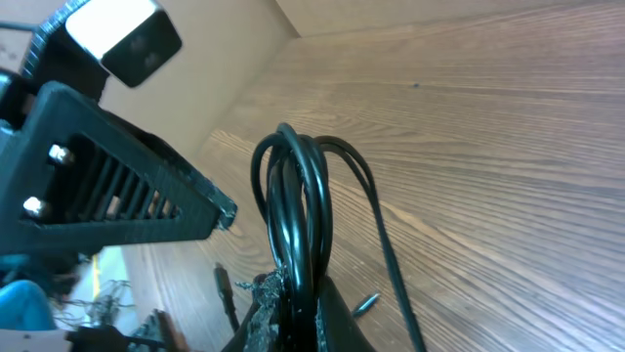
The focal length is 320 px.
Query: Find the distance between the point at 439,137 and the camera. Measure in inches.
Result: 17.4 inches.
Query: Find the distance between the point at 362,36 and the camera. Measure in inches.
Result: 29.2 inches.
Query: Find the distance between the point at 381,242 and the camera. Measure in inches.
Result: 15.8 inches.
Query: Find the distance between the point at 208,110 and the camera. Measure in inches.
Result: 37.1 inches.
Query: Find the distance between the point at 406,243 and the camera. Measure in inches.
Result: 14.9 inches.
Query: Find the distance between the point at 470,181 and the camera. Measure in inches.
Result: 14.8 inches.
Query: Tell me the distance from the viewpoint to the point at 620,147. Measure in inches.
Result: 12.1 inches.
